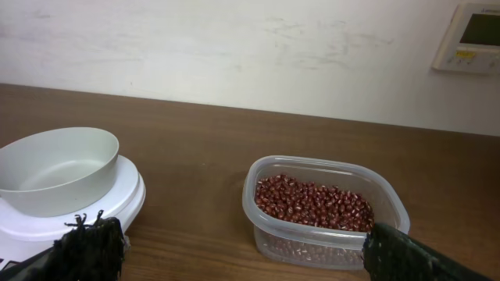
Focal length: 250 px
If the photo were flipped vertically, which side would the bowl at pixel (58, 171) be on, left or right? Answer in JSON.
Answer: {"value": "left"}
In which direction, right or left, would the bowl at pixel (58, 171) travel across the frame if it were brought toward the middle? Answer in JSON.
Answer: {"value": "right"}
